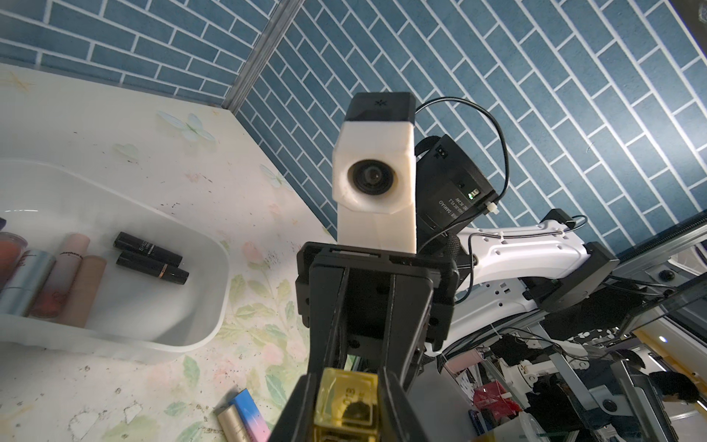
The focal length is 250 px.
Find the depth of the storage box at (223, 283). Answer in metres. 0.340 metres
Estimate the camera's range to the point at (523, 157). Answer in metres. 0.583 metres
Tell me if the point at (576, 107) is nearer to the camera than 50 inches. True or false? true
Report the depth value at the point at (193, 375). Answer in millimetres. 306 millimetres
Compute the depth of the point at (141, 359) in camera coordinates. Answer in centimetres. 26.3 centimetres
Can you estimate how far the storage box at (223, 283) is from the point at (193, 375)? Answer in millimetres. 108 millimetres
